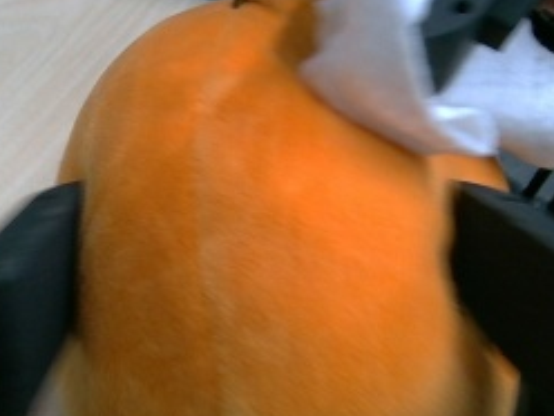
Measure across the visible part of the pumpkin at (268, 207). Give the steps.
Real size ≈ 6.4 cm
Opposite edges: (86, 207), (450, 207)
Size in pixels = 450 - 86 = 364 px
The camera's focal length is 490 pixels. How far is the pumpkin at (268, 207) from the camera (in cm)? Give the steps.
Depth = focal length * real size / size in pixels = 490 * 6.4 / 364 = 8.6 cm
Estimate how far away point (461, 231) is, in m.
0.084
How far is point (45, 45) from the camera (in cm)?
22.7
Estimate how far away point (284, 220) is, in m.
0.079
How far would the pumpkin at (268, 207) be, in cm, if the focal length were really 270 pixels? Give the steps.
Depth = focal length * real size / size in pixels = 270 * 6.4 / 364 = 4.7 cm
